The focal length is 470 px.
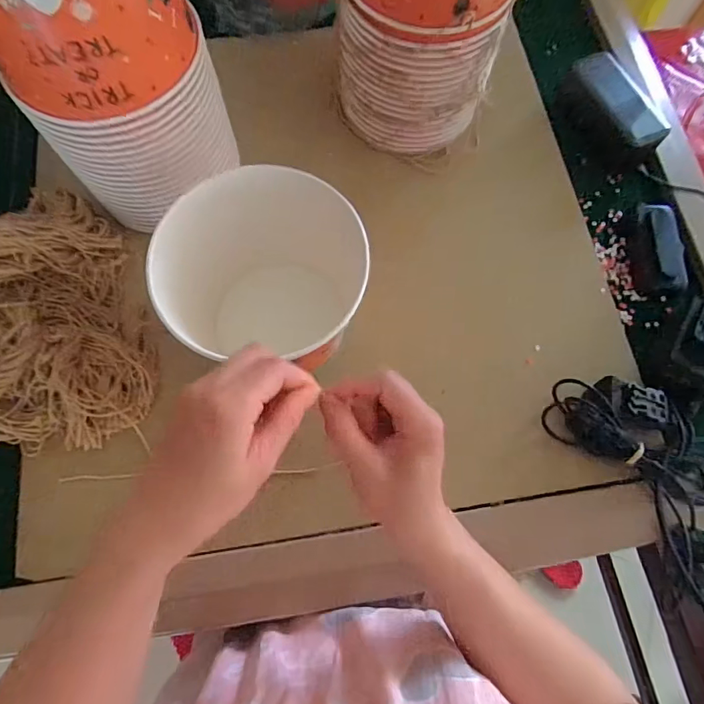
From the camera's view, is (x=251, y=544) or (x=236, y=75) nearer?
(x=251, y=544)

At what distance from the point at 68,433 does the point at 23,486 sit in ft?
0.194

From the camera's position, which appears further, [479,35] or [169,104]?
[479,35]

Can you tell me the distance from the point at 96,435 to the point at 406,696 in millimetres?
328

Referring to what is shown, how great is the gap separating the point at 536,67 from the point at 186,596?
0.714 metres

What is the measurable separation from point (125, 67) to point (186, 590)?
41.5cm

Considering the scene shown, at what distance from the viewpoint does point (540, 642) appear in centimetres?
31.5

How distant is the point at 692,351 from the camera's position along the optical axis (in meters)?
0.436

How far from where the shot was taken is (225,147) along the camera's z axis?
487 mm

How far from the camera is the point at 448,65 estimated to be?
0.441 m

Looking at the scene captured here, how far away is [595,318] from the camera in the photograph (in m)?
0.482

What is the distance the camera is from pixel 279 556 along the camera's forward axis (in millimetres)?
423

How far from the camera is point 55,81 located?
328 millimetres

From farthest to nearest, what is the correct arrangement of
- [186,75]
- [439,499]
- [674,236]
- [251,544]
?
[674,236] → [251,544] → [186,75] → [439,499]

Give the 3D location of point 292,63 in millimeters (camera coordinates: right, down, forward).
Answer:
(-80, -389, 629)

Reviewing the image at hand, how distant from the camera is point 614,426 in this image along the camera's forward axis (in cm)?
42.1

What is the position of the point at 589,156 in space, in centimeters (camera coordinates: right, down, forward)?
(28.1, -23.1, 55.3)

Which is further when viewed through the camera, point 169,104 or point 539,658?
point 169,104

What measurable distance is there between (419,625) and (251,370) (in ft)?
0.836

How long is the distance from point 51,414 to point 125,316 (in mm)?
112

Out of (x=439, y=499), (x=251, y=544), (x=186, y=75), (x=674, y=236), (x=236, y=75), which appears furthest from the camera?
(x=236, y=75)

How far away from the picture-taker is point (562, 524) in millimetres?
629

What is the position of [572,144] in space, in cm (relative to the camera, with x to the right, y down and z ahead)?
(27.2, -25.5, 57.5)
